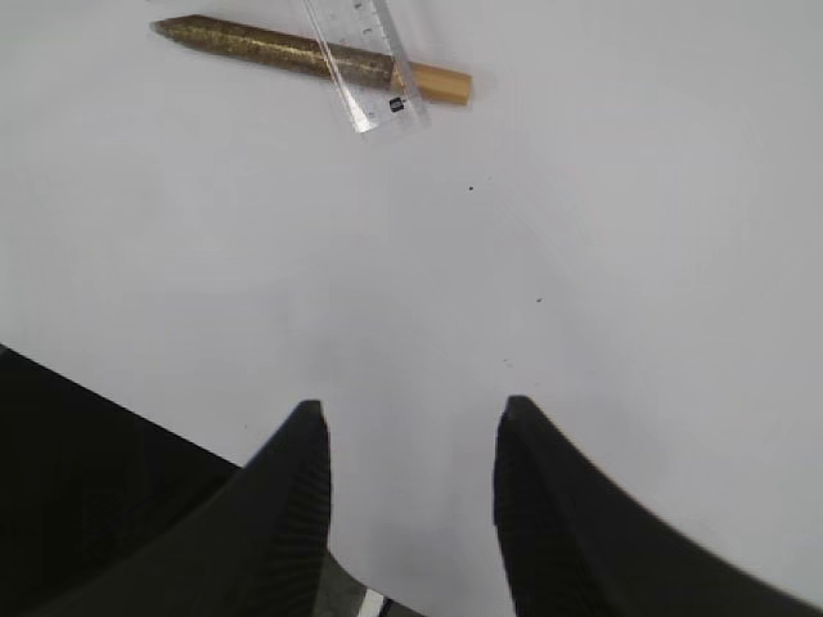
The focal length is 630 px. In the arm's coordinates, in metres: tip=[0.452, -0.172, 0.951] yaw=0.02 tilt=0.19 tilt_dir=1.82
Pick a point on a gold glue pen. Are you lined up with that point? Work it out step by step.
Gold glue pen: at (297, 54)
Going straight down, the gripper lands at: (417, 253)
Offset right in the picture ≈ -0.047 m
Offset up in the picture ≈ 0.082 m
Picture right, in the arm's axes = (cos(yaw), sin(yaw)) = (cos(0.02), sin(0.02)) = (1.000, 0.020)
Picture up, in the arm's axes = (-sin(yaw), cos(yaw)) = (-0.020, 1.000)
Move = offset right × picture right + offset up × picture up = -0.047 × (1.000, 0.020) + 0.082 × (-0.020, 1.000) = (-0.049, 0.081) m
Target = tip + move = (0.452, -0.172) + (-0.049, 0.081) = (0.403, -0.091) m
Length of the move = √((-0.049)² + 0.081²) = 0.095 m
Lined up (within 0.02 m)? 0.095 ≥ 0.02, so no
